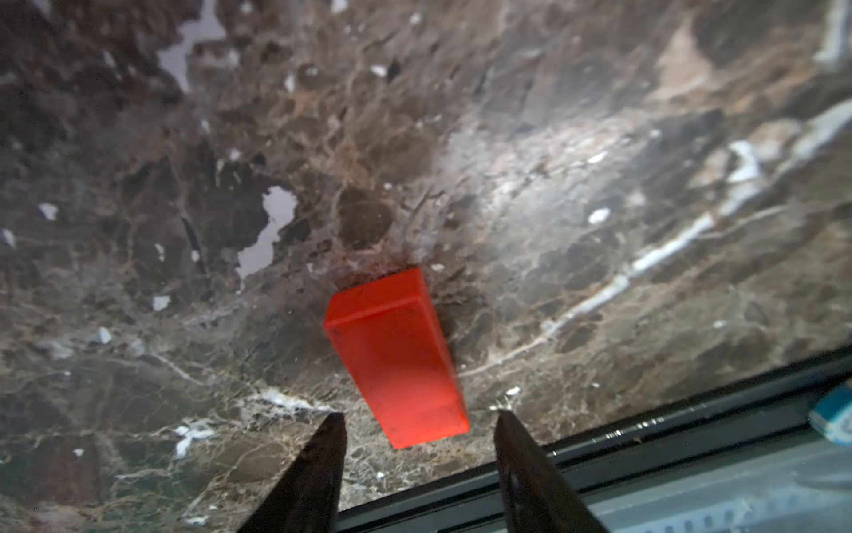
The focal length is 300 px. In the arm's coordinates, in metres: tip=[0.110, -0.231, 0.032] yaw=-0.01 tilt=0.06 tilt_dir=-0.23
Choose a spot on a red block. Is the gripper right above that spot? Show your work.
Red block: pixel (383, 328)
Going straight down, the gripper lands at: (417, 410)
Offset right in the picture ≈ -0.009 m
Offset up in the picture ≈ 0.034 m
Picture right, in the arm's axes = (cos(yaw), sin(yaw)) = (cos(-0.01), sin(-0.01)) = (1.000, -0.010)
Picture up, in the arm's axes = (-sin(yaw), cos(yaw)) = (0.010, 1.000)
Move = offset right · picture right + offset up · picture up = -0.009 · (1.000, -0.010) + 0.034 · (0.010, 1.000) = (-0.009, 0.034) m
New position = tip + move = (0.110, -0.231) + (-0.009, 0.034) = (0.101, -0.197) m
Distance to move = √((-0.009)² + 0.034²) = 0.035 m
Lined up (within 0.02 m)? 0.035 ≥ 0.02, so no
